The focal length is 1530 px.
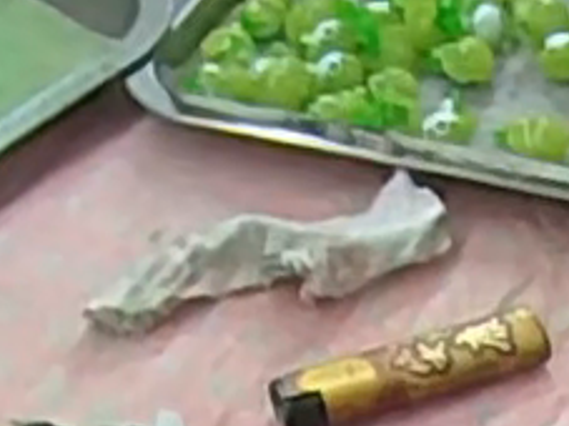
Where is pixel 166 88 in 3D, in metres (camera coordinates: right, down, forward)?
(-0.039, -0.042, 0.521)

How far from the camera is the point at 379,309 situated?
1.517ft

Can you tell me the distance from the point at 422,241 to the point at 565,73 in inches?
4.04

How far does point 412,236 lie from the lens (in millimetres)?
468

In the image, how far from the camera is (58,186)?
20.00 inches

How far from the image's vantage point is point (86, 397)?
0.45 meters

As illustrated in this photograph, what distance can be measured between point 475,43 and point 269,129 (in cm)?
8.4

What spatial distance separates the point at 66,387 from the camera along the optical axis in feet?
1.48

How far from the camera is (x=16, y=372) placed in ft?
1.51

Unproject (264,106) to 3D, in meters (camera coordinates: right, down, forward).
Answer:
(-0.007, -0.035, 0.512)

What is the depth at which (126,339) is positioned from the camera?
1.519 ft

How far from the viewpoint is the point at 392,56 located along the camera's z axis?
532 millimetres

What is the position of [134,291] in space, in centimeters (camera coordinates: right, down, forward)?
(-4.5, 2.4, 46.4)

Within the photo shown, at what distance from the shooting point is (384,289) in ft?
1.53
